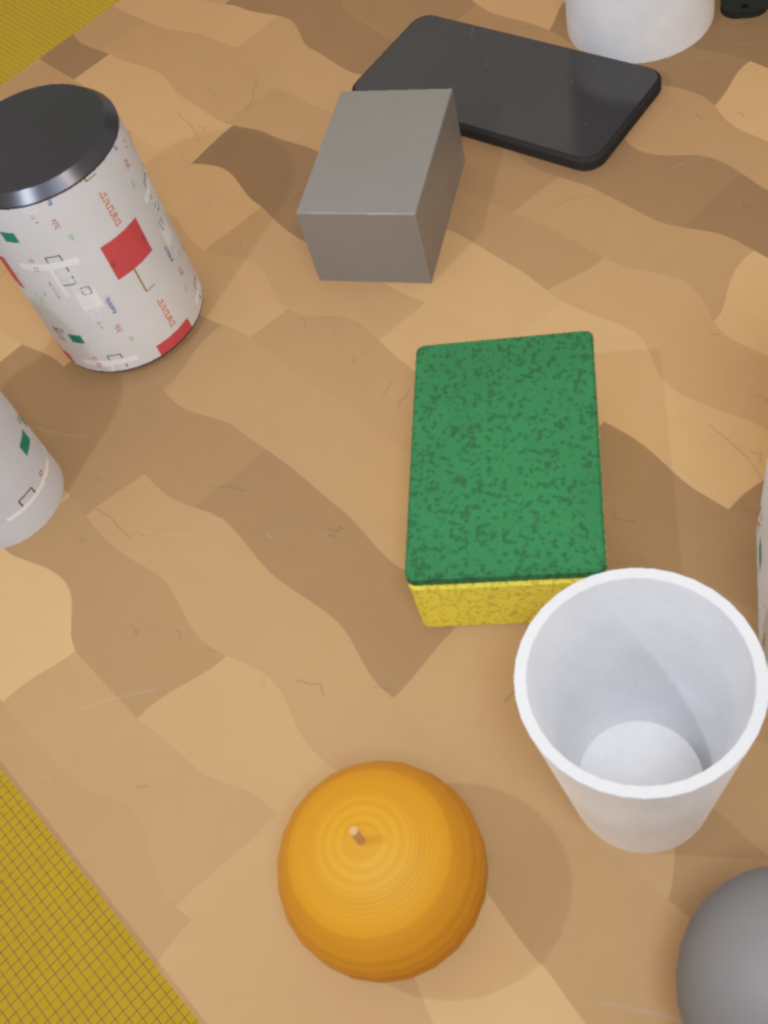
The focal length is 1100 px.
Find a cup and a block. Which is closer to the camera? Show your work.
Cup: pixel (641, 701), depth ≈ 36.4 cm
Block: pixel (383, 186), depth ≈ 48.7 cm
Compare the depths: 36.4 < 48.7
Answer: cup
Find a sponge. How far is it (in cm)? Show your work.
Location: (503, 477)
Opposite edges: (492, 339), (509, 623)
Size in pixels = √((509 − 492)² + (623 − 339)²) = 285 px
Actual size ≈ 11.2 cm
Depth = focal length × actual size / size in pixels = 1100 × 11.2 / 285 = 43.2 cm
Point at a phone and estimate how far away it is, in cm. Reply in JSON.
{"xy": [520, 89], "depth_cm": 55.8}
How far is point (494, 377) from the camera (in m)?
0.422
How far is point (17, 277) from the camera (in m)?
0.474
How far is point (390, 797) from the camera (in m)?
0.323
